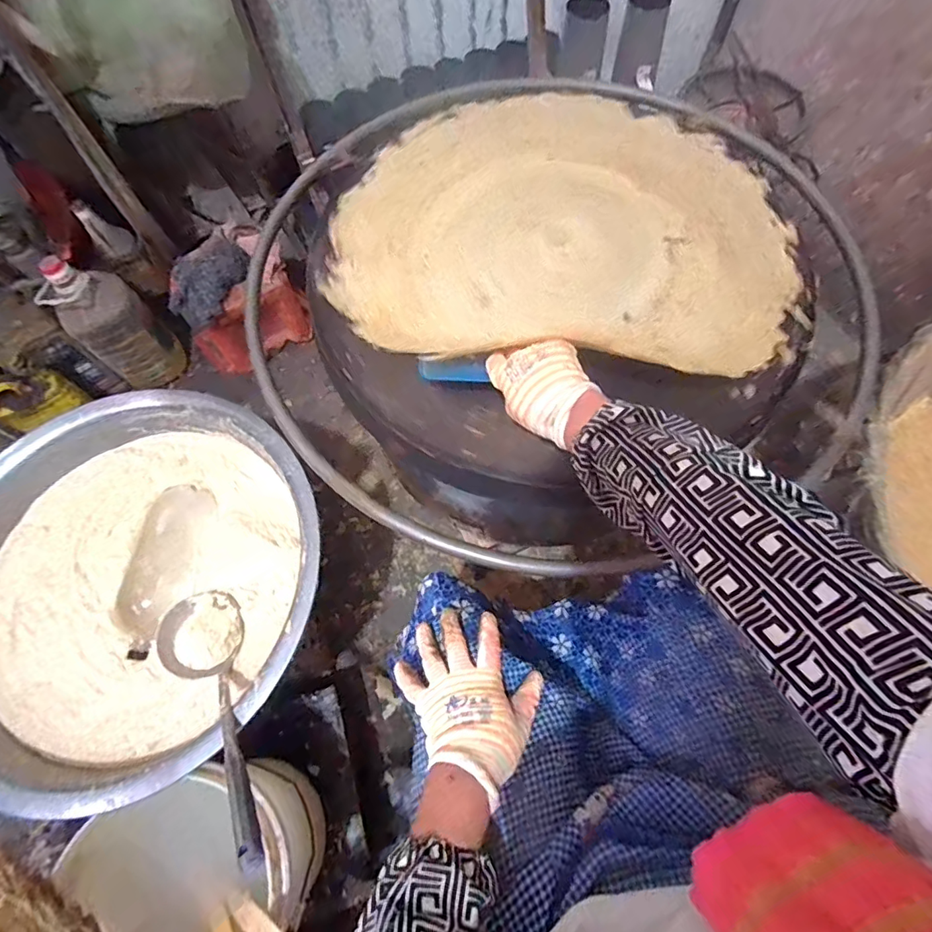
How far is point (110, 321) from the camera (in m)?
1.04
